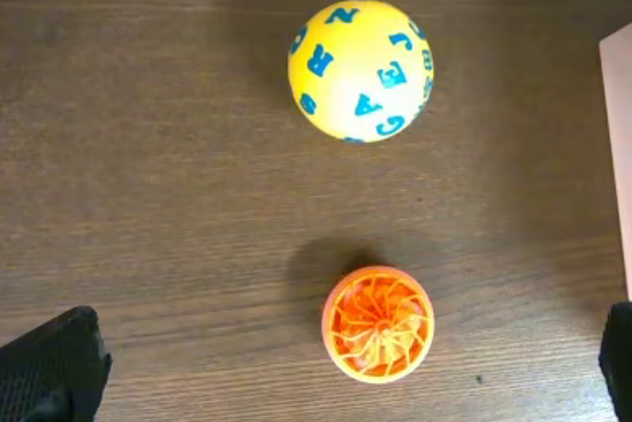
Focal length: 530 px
(1) What gripper opening do I need for the orange ribbed toy? Answer in inches. A rough figure will do.
Solution: 2 in
